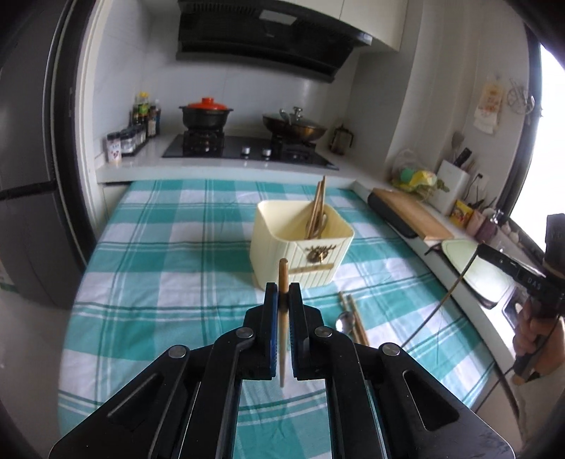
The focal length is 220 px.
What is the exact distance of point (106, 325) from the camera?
0.246 meters

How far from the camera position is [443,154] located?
0.823 meters

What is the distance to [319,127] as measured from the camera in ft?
2.966

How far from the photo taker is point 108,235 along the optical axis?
0.402 meters

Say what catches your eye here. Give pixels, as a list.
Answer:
- slim wooden chopstick [283,282]

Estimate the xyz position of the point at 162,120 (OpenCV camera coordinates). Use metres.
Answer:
(-0.656, -0.634, 0.968)

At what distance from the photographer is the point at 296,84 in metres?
1.069

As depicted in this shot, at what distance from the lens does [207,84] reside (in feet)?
3.079

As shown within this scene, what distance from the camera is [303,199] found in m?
0.744

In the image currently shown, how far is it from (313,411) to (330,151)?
1.345 meters

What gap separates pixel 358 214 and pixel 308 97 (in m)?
0.865

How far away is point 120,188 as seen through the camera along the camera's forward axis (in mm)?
615

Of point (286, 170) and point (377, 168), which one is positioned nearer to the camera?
point (286, 170)

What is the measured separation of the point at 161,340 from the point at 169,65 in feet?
4.131

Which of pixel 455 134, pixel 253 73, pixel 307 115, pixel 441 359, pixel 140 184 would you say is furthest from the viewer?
pixel 307 115

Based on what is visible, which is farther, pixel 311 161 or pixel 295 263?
pixel 311 161

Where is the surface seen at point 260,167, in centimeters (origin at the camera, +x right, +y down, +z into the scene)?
(-7.1, -23.8, 75.8)

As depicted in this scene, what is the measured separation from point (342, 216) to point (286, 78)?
3.021 feet
